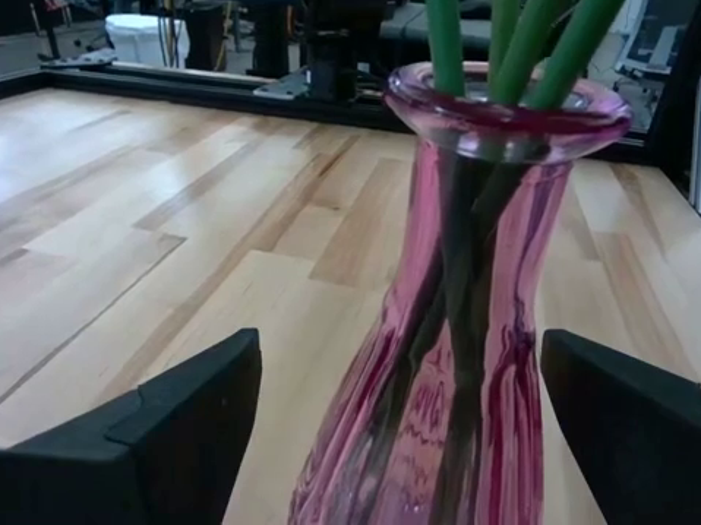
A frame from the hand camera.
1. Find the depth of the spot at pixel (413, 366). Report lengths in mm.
90 mm
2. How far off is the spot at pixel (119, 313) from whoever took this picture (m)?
0.241 m
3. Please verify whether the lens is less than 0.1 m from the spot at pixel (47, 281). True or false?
false
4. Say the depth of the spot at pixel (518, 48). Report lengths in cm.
6.8 cm
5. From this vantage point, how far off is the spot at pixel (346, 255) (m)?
0.300 m
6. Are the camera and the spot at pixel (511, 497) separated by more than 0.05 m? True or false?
true
